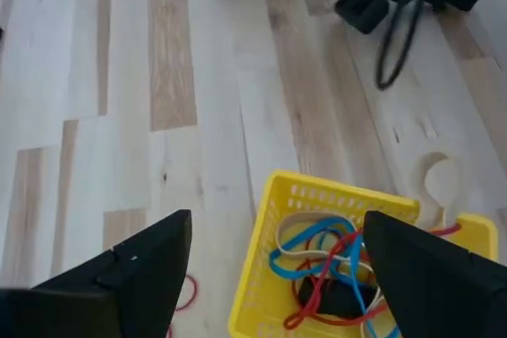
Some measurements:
Q: in the gripper's own frame, how should the end effector translate to align with the yellow tray at (348, 257)? Roughly is fine. Spell it out. -> right six centimetres, then down nine centimetres
Would a 25 centimetres advance of the TCP along its approach vector fall short of the yellow tray at (348, 257)? -> no
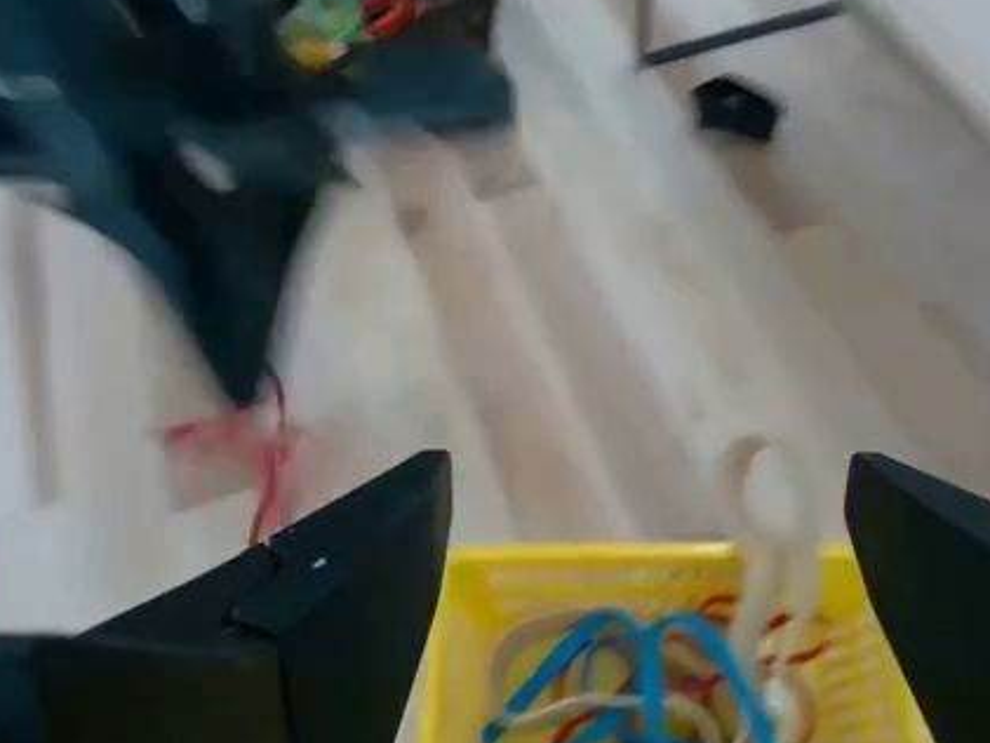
Q: in the gripper's own frame, how should the end effector translate to align with the yellow tray at (654, 565)? Roughly is fine. Spell it out. -> right one centimetre, then down ten centimetres
Would a 5.9 centimetres advance of the TCP along its approach vector fall short of the yellow tray at (654, 565)? -> yes
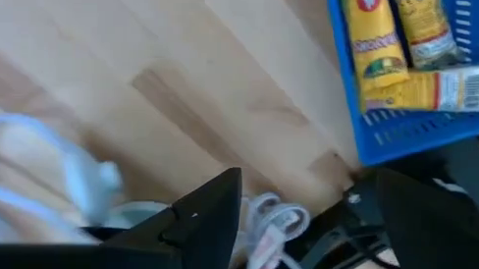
Q: in the gripper's own frame, how should the end effector translate to align with the blue plastic tray at (464, 34)? Roughly is fine. Spell it out. -> right twelve centimetres, then up four centimetres
Would a 10 centimetres advance of the TCP along its approach vector fall short of the blue plastic tray at (464, 34)? -> yes
